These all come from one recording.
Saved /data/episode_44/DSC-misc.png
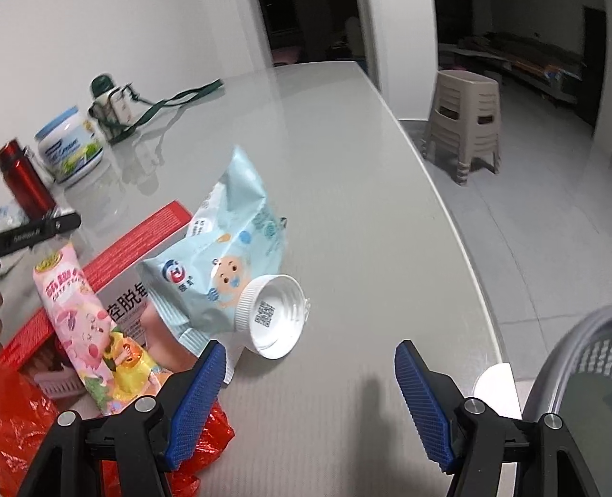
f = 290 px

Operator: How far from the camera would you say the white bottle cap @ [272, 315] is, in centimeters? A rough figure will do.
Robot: approx. 13 cm
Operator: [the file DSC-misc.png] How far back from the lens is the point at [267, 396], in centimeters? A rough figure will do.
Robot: approx. 13 cm
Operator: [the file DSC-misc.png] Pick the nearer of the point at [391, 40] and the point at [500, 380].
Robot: the point at [500, 380]
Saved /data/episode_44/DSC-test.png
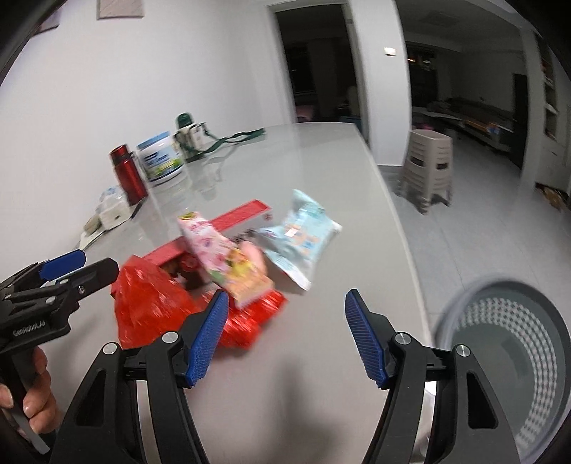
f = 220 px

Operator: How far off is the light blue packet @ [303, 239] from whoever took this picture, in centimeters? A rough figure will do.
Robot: approx. 22 cm
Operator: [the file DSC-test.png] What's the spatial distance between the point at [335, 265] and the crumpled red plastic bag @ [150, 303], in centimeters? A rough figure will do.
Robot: approx. 19 cm
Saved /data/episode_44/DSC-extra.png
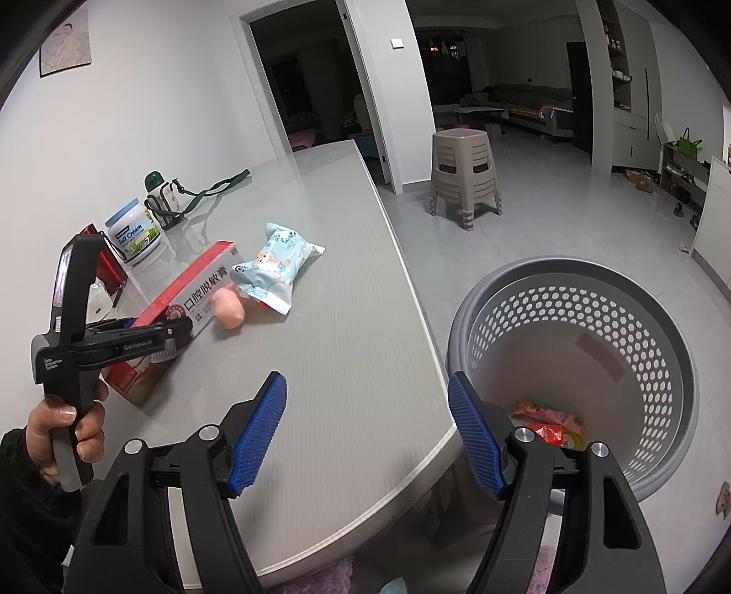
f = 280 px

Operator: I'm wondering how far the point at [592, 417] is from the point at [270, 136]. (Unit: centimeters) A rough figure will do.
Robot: approx. 242 cm
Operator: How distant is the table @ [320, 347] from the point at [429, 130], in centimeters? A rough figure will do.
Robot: approx. 227 cm
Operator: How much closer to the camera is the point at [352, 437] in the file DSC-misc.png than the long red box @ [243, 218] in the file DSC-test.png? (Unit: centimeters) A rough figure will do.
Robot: 13 cm
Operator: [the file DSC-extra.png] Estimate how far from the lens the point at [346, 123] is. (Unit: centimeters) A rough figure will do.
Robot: approx. 340 cm
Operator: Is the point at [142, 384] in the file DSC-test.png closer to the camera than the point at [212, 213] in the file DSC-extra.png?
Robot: yes
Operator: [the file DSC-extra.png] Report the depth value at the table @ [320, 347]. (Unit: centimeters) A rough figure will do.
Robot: approx. 22 cm
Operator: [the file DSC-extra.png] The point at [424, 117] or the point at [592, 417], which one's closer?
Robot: the point at [592, 417]
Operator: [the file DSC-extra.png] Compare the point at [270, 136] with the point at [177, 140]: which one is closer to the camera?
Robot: the point at [177, 140]
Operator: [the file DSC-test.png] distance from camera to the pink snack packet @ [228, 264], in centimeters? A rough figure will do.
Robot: approx. 18 cm
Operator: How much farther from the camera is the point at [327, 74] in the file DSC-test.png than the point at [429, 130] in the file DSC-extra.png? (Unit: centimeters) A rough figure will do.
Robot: 205 cm
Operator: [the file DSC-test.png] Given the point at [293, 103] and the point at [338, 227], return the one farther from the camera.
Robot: the point at [293, 103]
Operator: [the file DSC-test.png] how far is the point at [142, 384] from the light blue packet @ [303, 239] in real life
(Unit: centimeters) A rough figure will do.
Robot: approx. 23 cm
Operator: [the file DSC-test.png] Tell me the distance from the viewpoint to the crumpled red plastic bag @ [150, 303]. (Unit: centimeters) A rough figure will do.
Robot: approx. 15 cm
